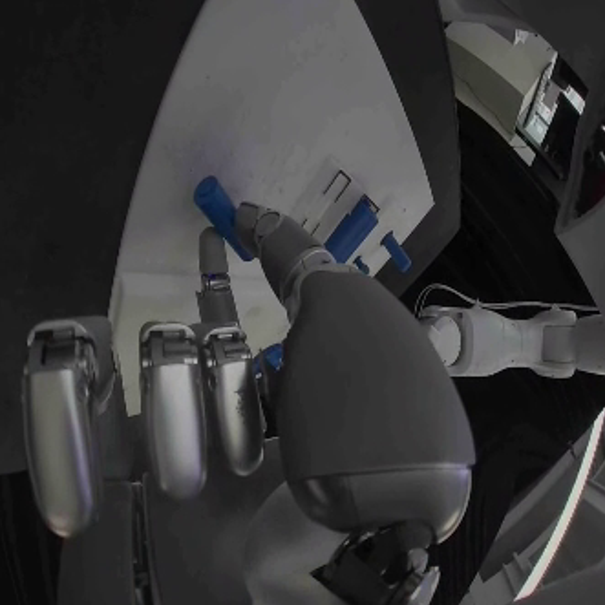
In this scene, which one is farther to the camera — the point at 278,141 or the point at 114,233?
the point at 278,141

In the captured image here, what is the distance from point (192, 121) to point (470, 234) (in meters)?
1.471

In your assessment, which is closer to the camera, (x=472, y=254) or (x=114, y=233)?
(x=114, y=233)

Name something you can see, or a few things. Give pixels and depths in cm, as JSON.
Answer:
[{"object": "board", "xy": [293, 64], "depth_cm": 10.1}]

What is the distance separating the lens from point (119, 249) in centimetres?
11.2

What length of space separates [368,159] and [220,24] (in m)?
0.146

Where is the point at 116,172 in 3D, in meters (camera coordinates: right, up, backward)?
(-0.086, 0.049, -0.087)

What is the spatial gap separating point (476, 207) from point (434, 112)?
50.60 inches

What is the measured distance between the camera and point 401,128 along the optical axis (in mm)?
186

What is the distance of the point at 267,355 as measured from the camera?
1.151 feet

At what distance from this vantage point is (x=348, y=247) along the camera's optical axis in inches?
8.00

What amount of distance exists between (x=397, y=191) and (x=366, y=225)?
9.2 cm

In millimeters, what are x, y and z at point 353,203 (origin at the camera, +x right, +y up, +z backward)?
(42, 63, -191)

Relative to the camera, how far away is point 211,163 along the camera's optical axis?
0.370ft

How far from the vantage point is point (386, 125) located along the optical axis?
173mm

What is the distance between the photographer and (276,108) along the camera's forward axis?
0.114 metres

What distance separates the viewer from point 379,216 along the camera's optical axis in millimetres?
256

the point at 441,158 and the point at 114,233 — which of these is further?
the point at 441,158
